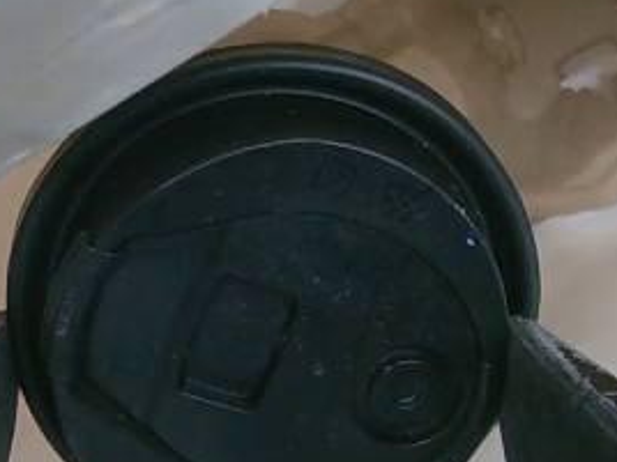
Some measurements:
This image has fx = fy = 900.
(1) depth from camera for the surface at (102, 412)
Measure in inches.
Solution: 5.6 inches
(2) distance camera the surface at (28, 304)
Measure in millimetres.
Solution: 141 millimetres
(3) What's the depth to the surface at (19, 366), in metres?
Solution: 0.143 metres
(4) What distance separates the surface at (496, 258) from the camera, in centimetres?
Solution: 15.1 centimetres
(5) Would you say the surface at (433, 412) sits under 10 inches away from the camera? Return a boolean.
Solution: True
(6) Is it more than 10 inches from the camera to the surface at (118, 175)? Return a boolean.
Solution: False
